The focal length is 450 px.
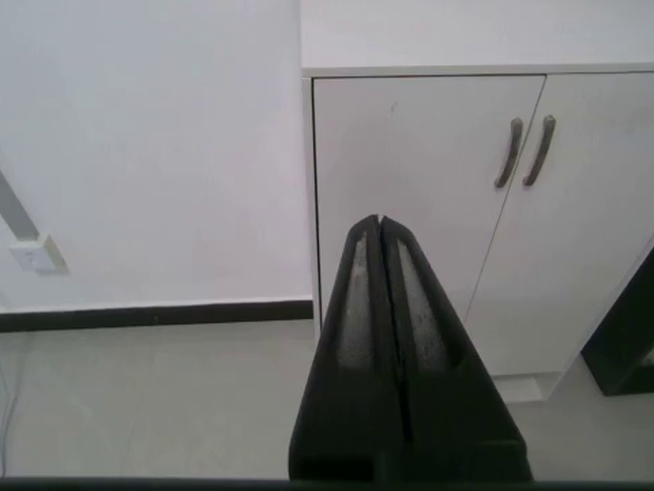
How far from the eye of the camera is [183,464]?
81.0 centimetres

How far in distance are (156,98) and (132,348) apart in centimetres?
56.2

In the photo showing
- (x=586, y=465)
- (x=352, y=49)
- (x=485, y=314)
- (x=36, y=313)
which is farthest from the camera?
(x=36, y=313)

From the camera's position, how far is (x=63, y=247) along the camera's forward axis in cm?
84.4

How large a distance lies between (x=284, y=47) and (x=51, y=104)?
0.347m

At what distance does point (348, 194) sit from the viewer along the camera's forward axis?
1.547 ft

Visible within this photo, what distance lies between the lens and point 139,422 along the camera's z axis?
864 mm

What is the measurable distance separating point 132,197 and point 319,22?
1.557ft

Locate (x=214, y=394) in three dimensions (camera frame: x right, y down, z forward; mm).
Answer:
(-225, 300, 897)

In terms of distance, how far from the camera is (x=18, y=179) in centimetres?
73.6

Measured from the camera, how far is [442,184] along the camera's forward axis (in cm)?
47.6

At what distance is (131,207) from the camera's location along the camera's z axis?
0.787 m

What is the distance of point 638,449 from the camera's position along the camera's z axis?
82.1 centimetres

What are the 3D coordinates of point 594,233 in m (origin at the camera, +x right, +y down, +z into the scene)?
(0.338, -0.015, 0.548)

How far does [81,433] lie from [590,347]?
3.385 ft

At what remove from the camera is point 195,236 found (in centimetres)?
84.1

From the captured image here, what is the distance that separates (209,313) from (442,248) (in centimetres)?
61.2

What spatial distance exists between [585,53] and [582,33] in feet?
0.188

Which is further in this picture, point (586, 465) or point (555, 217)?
point (586, 465)

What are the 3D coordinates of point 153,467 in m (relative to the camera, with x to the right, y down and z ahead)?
(-0.313, 0.399, 0.805)

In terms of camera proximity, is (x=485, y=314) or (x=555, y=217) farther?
(x=485, y=314)

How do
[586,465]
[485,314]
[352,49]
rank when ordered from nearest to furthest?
[352,49]
[485,314]
[586,465]

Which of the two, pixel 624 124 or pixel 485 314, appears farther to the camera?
pixel 485 314
